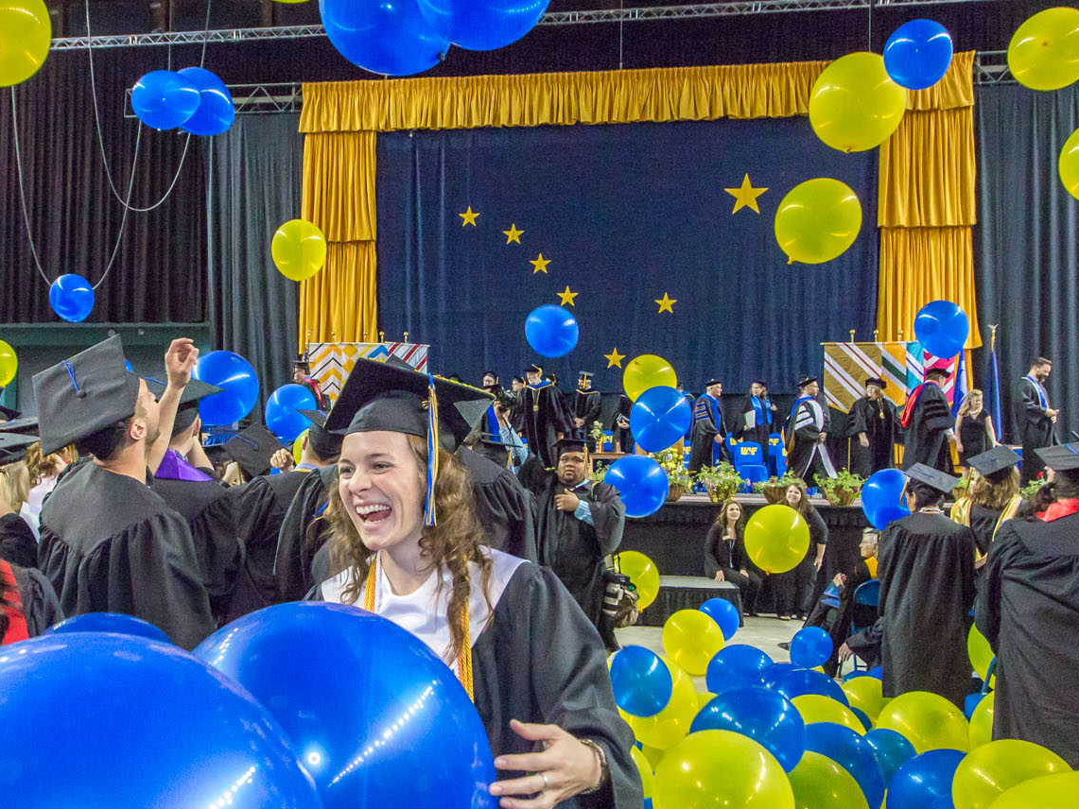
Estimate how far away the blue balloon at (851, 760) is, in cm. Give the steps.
Edges: (807, 724), (884, 795)
Real span ~ 31.2 cm
Span in pixels = sqrt((884 - 807)**2 + (795 - 724)**2) = 105 px
Focal length ~ 1100 px
Distance from the camera = focal length * real span / span in pixels = 1100 * 31.2 / 105 = 326.9 cm
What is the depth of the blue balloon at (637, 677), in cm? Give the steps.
Edges: (640, 645), (640, 717)
Real span ~ 24.1 cm
Span in pixels = 717 - 645 = 72 px
Distance from the camera = focal length * real span / span in pixels = 1100 * 24.1 / 72 = 368.2 cm
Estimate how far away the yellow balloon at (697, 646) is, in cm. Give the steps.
Edges: (667, 619), (715, 654)
Real span ~ 26.2 cm
Span in pixels = sqrt((715 - 667)**2 + (654 - 619)**2) = 59 px
Distance from the camera = focal length * real span / span in pixels = 1100 * 26.2 / 59 = 488.5 cm
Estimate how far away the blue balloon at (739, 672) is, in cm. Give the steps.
Edges: (705, 677), (773, 661)
Real span ~ 26.9 cm
Span in pixels = sqrt((773 - 705)**2 + (677 - 661)**2) = 70 px
Distance from the camera = focal length * real span / span in pixels = 1100 * 26.9 / 70 = 422.7 cm
